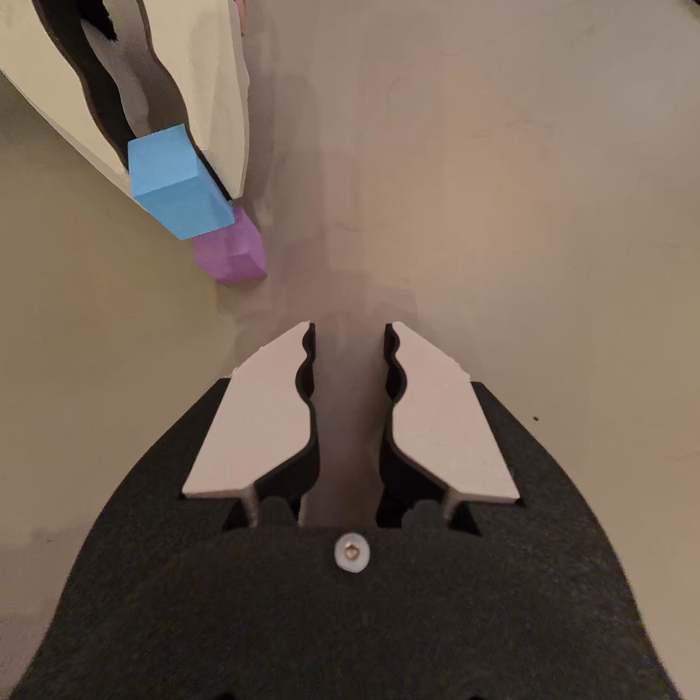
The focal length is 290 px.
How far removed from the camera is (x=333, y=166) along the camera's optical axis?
0.167 m

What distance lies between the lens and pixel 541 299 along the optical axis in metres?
0.142

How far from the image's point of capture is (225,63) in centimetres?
9.2

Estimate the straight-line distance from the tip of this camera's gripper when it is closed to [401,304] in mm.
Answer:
29

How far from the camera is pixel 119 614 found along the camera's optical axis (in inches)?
1.67

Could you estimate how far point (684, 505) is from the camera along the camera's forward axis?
120mm

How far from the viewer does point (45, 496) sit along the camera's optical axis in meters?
0.150

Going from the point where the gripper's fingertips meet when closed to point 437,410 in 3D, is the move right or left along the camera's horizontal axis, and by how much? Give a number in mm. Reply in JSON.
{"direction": "right", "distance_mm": 24}

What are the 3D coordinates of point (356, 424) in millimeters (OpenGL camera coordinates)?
(3, -36, -141)

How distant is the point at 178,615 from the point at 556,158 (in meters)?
0.221

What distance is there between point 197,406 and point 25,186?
0.228 metres

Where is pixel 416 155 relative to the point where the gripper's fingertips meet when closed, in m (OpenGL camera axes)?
(0.036, 0.097, -0.019)

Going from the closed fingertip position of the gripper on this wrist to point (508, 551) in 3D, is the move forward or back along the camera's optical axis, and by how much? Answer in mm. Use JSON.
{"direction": "back", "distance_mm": 90}

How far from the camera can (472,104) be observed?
0.164m

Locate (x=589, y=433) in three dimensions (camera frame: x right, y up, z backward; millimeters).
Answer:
(105, -37, -129)

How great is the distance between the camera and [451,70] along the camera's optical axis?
169mm

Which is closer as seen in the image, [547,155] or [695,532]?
[695,532]

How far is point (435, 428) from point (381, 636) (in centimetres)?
4.5

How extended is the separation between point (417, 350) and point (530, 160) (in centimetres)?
13.1

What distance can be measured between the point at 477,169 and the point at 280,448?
170 mm

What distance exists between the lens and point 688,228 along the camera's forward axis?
0.458 ft

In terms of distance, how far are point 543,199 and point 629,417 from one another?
0.364 feet

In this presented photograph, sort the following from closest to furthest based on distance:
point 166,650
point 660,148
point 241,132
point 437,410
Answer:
point 166,650 < point 437,410 < point 241,132 < point 660,148

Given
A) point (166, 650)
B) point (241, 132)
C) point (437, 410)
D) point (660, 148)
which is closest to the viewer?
point (166, 650)

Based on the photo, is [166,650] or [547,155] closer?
[166,650]

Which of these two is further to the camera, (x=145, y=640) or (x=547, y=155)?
(x=547, y=155)

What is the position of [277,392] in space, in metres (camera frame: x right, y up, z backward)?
(-0.021, -0.013, -0.087)
